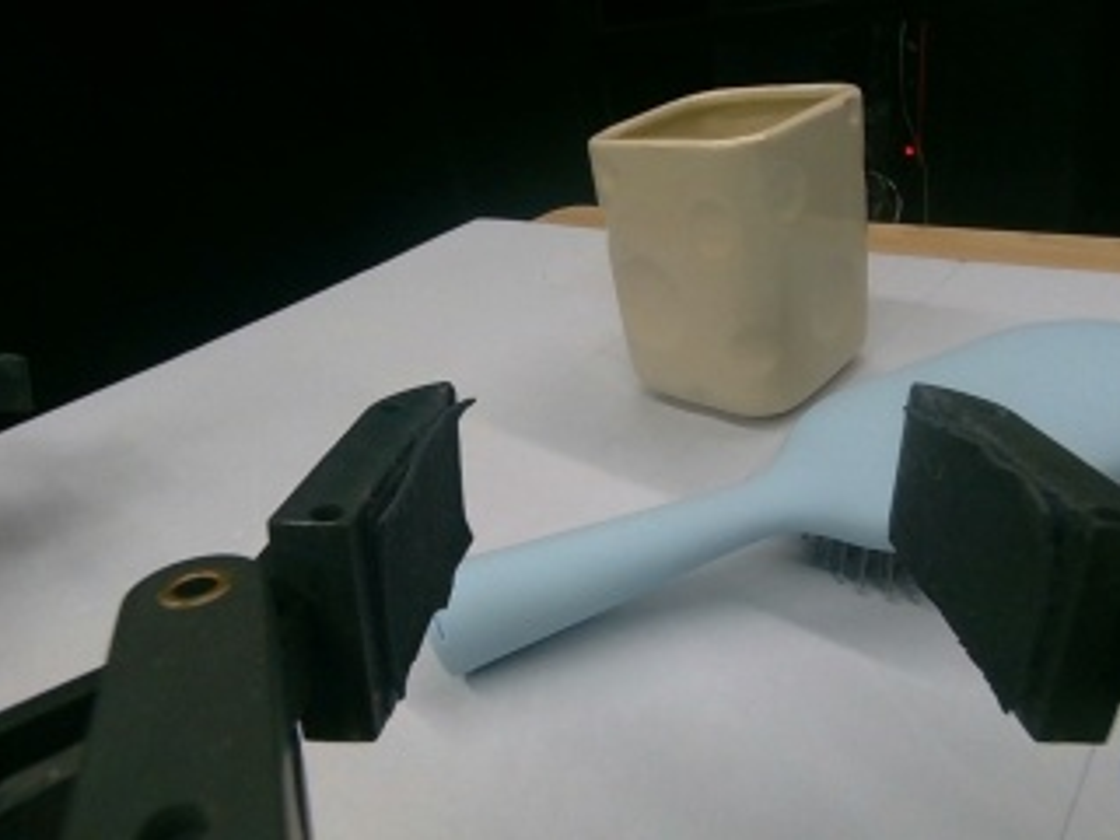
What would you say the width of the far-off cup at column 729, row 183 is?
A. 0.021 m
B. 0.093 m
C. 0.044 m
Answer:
B. 0.093 m
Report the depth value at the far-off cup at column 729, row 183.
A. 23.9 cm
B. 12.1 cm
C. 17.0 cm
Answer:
A. 23.9 cm
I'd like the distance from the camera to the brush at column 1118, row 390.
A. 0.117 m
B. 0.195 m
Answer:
B. 0.195 m
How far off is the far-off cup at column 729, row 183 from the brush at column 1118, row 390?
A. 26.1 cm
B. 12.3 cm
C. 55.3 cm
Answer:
B. 12.3 cm
